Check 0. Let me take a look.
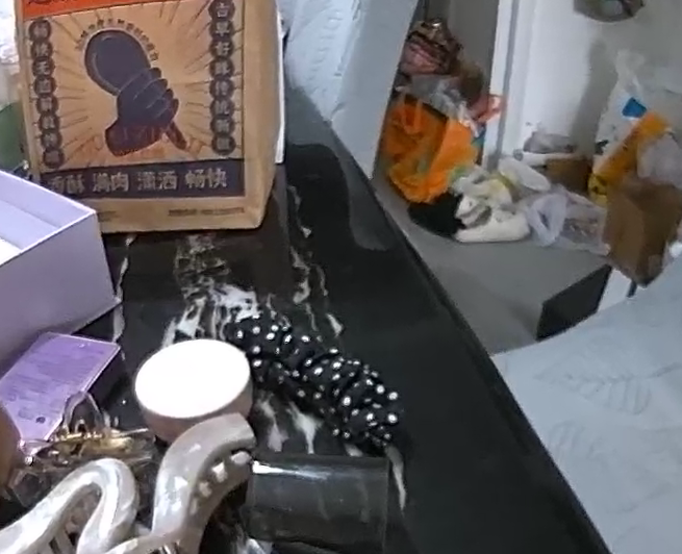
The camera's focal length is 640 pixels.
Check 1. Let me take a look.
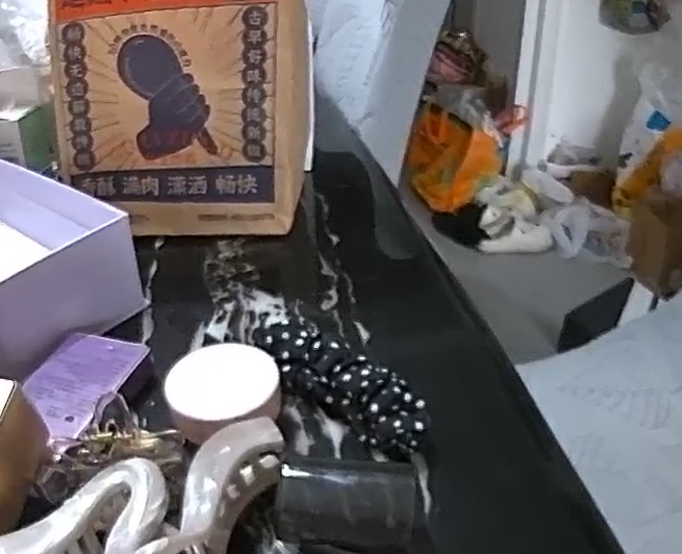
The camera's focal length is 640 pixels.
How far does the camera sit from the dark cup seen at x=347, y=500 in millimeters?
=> 186
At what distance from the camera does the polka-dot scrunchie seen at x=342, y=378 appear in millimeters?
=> 272
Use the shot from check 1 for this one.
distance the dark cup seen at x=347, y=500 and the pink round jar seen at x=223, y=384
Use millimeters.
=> 99
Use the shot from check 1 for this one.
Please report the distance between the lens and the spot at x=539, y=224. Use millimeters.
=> 1929
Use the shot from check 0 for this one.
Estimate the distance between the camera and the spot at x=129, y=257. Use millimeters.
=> 391
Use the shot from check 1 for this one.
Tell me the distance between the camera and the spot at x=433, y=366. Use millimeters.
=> 309
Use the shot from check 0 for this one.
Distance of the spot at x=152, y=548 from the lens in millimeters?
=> 166
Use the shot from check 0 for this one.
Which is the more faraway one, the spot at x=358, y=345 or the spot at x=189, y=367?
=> spot at x=358, y=345
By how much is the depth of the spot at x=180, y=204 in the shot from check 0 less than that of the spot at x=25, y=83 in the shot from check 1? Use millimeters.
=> 83
